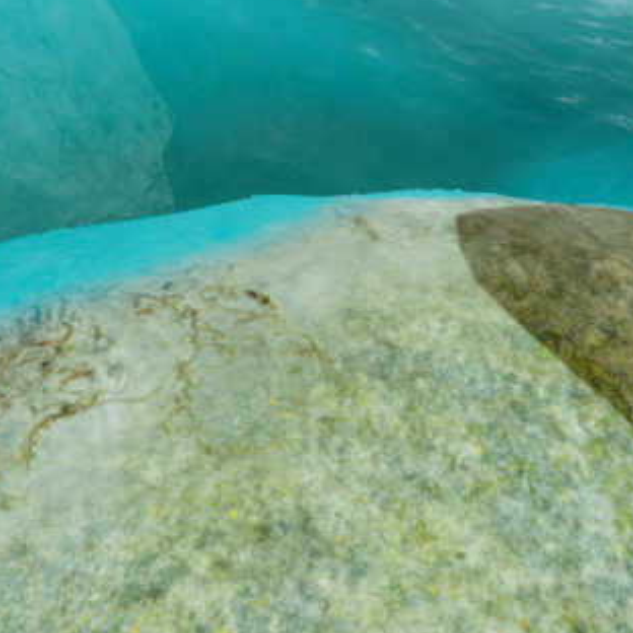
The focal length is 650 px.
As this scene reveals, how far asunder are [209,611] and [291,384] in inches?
65.5

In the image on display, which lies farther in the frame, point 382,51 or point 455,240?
point 382,51

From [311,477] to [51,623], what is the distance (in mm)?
1661

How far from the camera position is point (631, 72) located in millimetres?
18652

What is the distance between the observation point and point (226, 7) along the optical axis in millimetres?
15247

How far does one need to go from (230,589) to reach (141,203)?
11.1 metres

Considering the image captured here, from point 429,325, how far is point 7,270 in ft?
13.2

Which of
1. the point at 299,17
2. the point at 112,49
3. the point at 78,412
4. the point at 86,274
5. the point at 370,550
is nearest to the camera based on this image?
the point at 370,550

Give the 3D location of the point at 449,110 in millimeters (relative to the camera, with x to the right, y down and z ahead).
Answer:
(3697, -5759, 17124)

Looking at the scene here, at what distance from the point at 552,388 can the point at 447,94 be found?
13.4 m

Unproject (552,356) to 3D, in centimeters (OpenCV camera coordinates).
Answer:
(216, 34, 582)

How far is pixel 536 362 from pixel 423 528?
1931 mm

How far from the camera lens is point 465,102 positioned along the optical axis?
17115mm

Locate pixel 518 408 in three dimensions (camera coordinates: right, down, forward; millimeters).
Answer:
(1685, 737, 5395)

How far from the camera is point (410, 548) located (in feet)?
15.0

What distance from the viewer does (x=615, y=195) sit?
40.1 feet

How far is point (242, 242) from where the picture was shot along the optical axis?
6.76 meters

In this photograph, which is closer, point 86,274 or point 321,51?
point 86,274

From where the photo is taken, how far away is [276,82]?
1612 centimetres

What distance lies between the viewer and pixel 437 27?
16.8m

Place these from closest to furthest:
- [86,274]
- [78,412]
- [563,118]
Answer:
[78,412] < [86,274] < [563,118]

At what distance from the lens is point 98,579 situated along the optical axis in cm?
426

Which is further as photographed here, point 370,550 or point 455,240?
point 455,240
